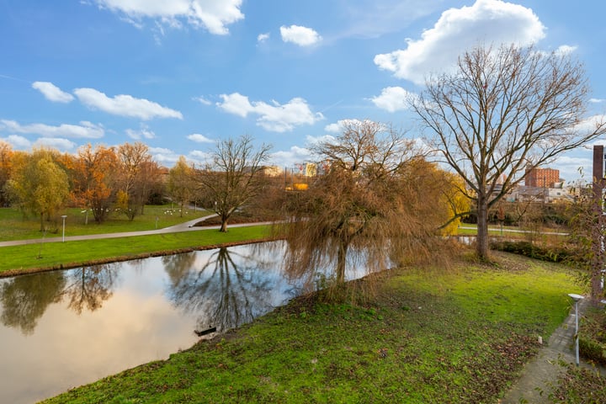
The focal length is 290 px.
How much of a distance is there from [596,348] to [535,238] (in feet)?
46.3

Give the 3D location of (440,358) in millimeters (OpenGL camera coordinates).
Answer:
(2768, -3158, -5797)

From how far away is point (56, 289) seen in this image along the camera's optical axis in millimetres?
10844

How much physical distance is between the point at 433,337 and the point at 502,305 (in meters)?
3.92

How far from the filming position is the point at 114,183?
86.1ft

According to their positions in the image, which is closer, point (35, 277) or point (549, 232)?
point (35, 277)

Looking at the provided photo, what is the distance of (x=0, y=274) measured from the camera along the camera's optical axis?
11695 mm

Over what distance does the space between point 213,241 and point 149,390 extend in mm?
16912

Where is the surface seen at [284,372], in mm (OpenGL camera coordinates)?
(-352, -3165, -5352)

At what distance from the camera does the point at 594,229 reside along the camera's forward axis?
286 centimetres

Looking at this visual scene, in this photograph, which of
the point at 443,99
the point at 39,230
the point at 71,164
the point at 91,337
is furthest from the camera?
the point at 71,164

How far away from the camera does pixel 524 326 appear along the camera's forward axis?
24.9 ft

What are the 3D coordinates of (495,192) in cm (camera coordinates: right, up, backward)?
(1447, 73, -2169)

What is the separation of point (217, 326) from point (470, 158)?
591 inches

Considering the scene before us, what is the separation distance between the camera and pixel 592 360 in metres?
5.82

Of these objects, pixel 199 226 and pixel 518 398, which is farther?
pixel 199 226

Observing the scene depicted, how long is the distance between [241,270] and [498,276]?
471 inches

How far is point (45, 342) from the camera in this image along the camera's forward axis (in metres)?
7.33

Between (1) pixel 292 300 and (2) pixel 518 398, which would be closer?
(2) pixel 518 398

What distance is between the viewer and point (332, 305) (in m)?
8.76

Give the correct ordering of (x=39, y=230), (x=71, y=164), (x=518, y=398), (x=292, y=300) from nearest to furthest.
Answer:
(x=518, y=398)
(x=292, y=300)
(x=39, y=230)
(x=71, y=164)

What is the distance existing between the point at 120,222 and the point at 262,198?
23.0 m

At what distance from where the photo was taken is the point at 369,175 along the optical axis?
27.3 feet
